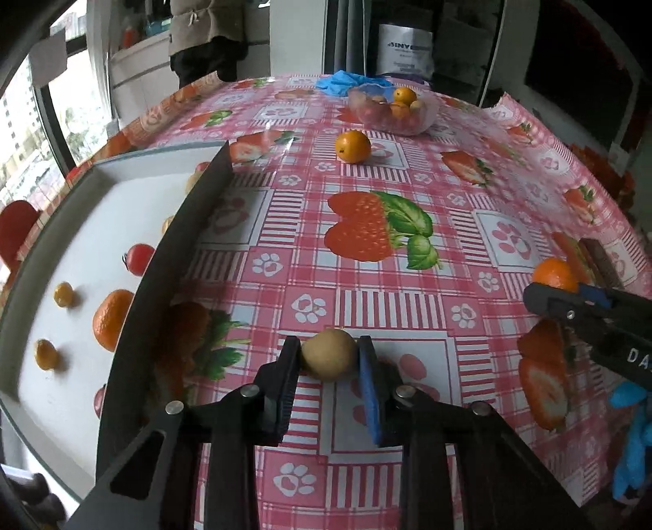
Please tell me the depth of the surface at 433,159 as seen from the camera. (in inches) approx. 9.9 inches
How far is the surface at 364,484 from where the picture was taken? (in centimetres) approx. 8.9 centimetres
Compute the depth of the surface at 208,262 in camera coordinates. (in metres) approx. 0.155 metres
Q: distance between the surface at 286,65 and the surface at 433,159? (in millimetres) approx. 1163 millimetres
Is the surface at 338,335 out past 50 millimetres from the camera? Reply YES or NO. YES
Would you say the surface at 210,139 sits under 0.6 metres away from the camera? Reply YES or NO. YES
